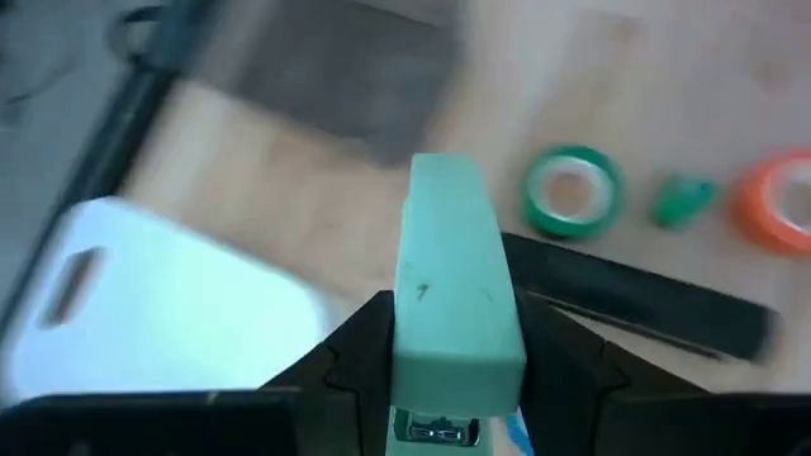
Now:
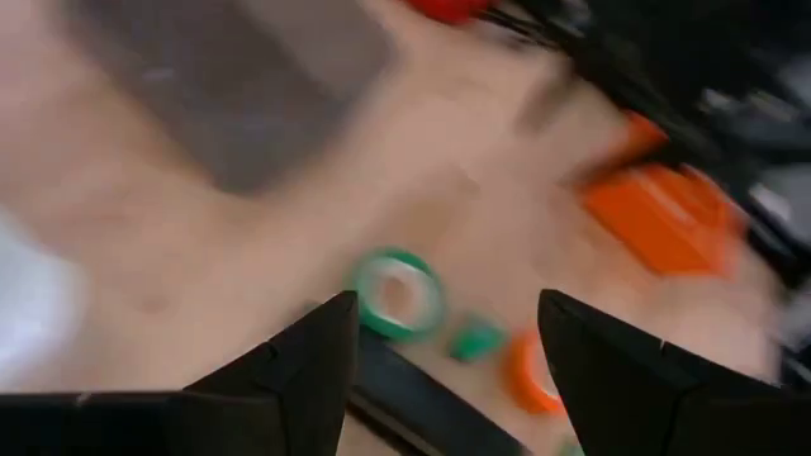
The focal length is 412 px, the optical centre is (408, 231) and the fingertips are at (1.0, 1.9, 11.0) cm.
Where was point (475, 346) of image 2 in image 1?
[683, 210]
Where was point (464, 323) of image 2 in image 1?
[664, 187]
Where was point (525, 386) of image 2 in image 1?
[769, 230]
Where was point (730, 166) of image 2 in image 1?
out of view
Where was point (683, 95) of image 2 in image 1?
out of view
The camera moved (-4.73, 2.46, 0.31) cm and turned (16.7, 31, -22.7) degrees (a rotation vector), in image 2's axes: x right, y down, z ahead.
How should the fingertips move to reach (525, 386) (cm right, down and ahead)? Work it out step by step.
Same point in image 1: (769, 230)
Lens distortion: small
Without the rotation = (769, 230) rotated by (-16.7, -31, 22.7) degrees = (456, 417)
Parallax in x = 456 - 525 = -69 px
Pixels from centre = 456 - 408 = 48 px
Depth = (focal length * move right - pixels from centre * move ahead) / parallax = (412 * (-4.73) - 48 * 0.31) / (-69) = (-1948.76 - 14.88) / (-69) = -1963.64 / (-69) = 28.5 cm
Right of the camera = (x - centre x) * depth / focal length = (525 - 408) * 28.5 / 412 = 8.1 cm
Down from the camera = (y - centre y) * depth / focal length = (386 - 231) * 28.5 / 412 = 10.7 cm
From the fingertips = (right, down, depth) - fingertips = (8.1, 10.7, 28.5) - (1.0, 1.9, 11.0) = (7.1, 8.8, 17.5) cm
Between the fingers? no
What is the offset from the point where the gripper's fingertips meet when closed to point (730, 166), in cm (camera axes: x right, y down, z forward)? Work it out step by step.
Same point in image 1: out of view, so can't triangulate
Depth by eye ~ 23.3 cm
Right of the camera ~ 18.5 cm
Down from the camera ~ -3.8 cm
From the fingertips = (right, down, depth) - fingertips = (18.5, -3.8, 23.3) - (1.0, 1.9, 11.0) = (17.5, -5.7, 12.3) cm
Between the fingers? no
